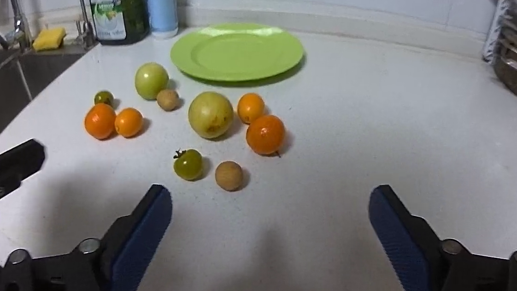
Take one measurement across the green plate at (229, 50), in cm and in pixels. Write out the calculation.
True size ≈ 21.9 cm
Edges: (171, 52), (303, 52)
Size in the image = 303 - 171 = 132 px
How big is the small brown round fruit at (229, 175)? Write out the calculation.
True size ≈ 2.7 cm
Edges: (229, 161), (229, 191)
Size in the image = 191 - 161 = 30 px
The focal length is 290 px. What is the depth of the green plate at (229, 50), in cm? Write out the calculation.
Depth = focal length * true size / size in the image = 290 * 21.9 / 132 = 48.1 cm
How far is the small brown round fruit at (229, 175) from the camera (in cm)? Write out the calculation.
Depth = focal length * true size / size in the image = 290 * 2.7 / 30 = 26.1 cm
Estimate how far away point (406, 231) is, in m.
0.076
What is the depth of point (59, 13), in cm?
60.6
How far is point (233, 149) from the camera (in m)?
0.298
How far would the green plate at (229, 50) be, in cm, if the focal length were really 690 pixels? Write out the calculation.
Depth = focal length * true size / size in the image = 690 * 21.9 / 132 = 114.5 cm
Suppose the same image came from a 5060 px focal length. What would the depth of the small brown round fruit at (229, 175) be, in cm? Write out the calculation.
Depth = focal length * true size / size in the image = 5060 * 2.7 / 30 = 455.4 cm
